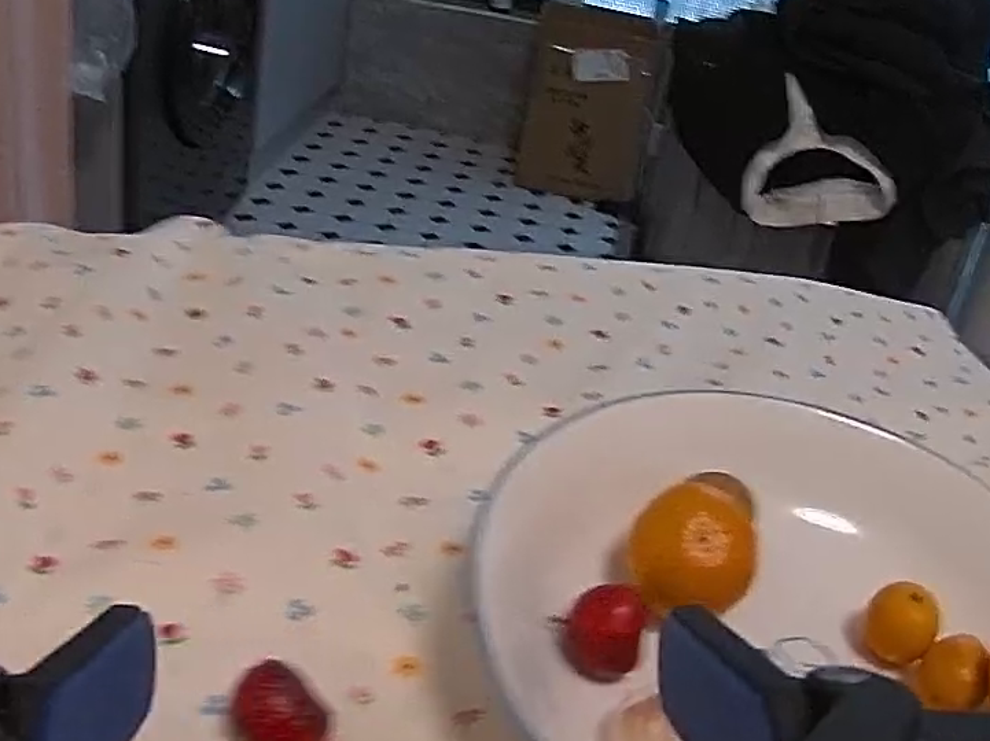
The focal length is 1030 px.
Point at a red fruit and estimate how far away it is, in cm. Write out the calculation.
Position in the image: (600, 637)
Edge pixels: (592, 678), (612, 583)
Size in pixels = √((612 − 592)² + (678 − 583)²) = 97 px
Real size ≈ 2.6 cm
Depth = focal length × real size ÷ size in pixels = 1030 × 2.6 ÷ 97 = 27.6 cm
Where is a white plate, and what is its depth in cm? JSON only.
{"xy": [860, 507], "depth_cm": 32.7}
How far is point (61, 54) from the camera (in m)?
1.195
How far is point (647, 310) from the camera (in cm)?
47.4
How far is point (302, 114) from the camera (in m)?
2.580
